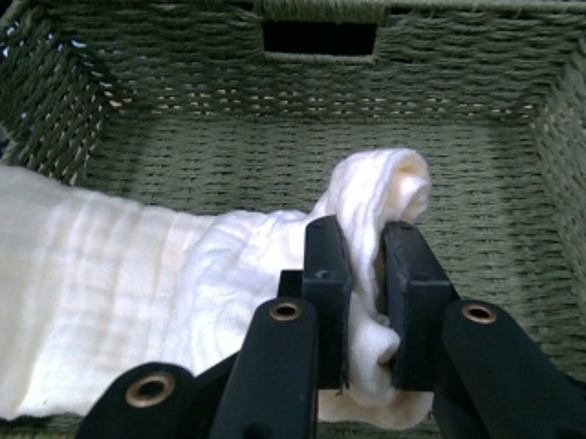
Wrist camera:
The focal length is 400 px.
Input: If I'm looking through this camera, how far away is the spot at pixel 11,105 (cm)?
Output: Approximately 25.9 cm.
Input: What distance separates the spot at pixel 99,55 from the camera (cm)?
Output: It's about 31.0 cm away.
Input: Estimate how far the spot at pixel 227,46 lies from the spot at pixel 337,132 in the physical scene. Report lengths in cm.
Output: Straight line: 11.3 cm.
Input: Depth to the spot at pixel 471,81, please. Report lengths in cm.
Output: 30.4 cm.
